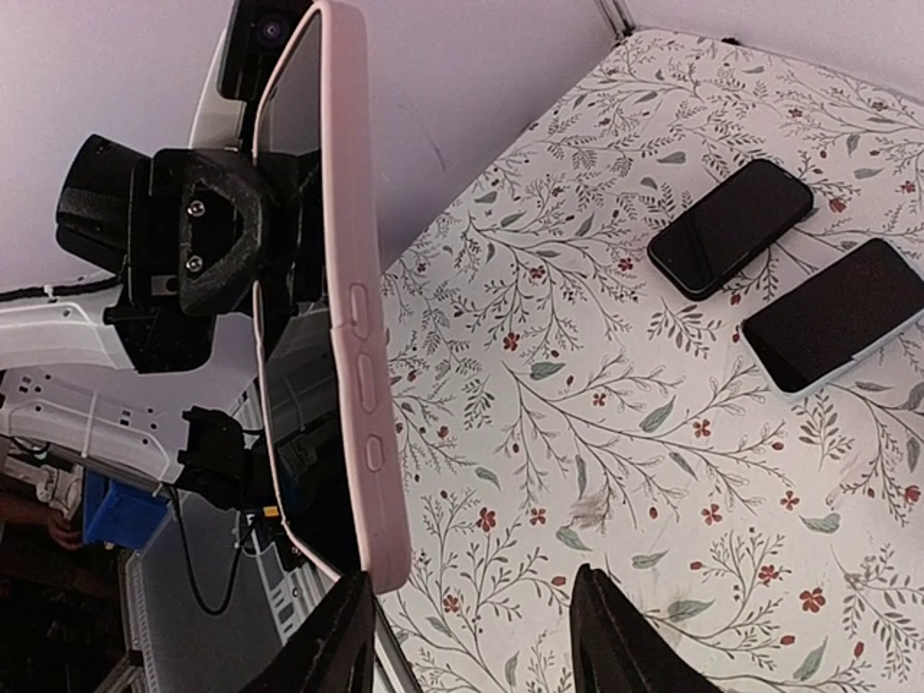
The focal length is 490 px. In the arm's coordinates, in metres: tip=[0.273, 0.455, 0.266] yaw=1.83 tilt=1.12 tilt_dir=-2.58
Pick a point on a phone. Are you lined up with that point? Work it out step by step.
Phone: pixel (732, 224)
Going straight down, the gripper lands at: (679, 603)
Offset right in the picture ≈ 0.115 m
Offset up in the picture ≈ 0.271 m
Picture right, in the arm's axes = (cos(yaw), sin(yaw)) = (cos(1.83), sin(1.83)) = (-0.256, 0.967)
Picture up, in the arm's axes = (-sin(yaw), cos(yaw)) = (-0.967, -0.256)
Move = offset right · picture right + offset up · picture up = 0.115 · (-0.256, 0.967) + 0.271 · (-0.967, -0.256) = (-0.291, 0.042) m
Target = tip + move = (0.273, 0.455) + (-0.291, 0.042) = (-0.018, 0.497) m
Length of the move = √((-0.291)² + 0.042²) = 0.294 m
Lined up (within 0.02 m)? 0.294 ≥ 0.02, so no
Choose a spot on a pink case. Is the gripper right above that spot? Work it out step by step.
Pink case: pixel (351, 234)
Going straight down, the gripper lands at: (679, 603)
Offset right in the picture ≈ 0.002 m
Offset up in the picture ≈ 0.064 m
Picture right, in the arm's axes = (cos(yaw), sin(yaw)) = (cos(1.83), sin(1.83)) = (-0.256, 0.967)
Picture up, in the arm's axes = (-sin(yaw), cos(yaw)) = (-0.967, -0.256)
Move = offset right · picture right + offset up · picture up = 0.002 · (-0.256, 0.967) + 0.064 · (-0.967, -0.256) = (-0.062, -0.014) m
Target = tip + move = (0.273, 0.455) + (-0.062, -0.014) = (0.211, 0.441) m
Length of the move = √((-0.062)² + (-0.014)²) = 0.064 m
Lined up (within 0.02 m)? 0.064 ≥ 0.02, so no
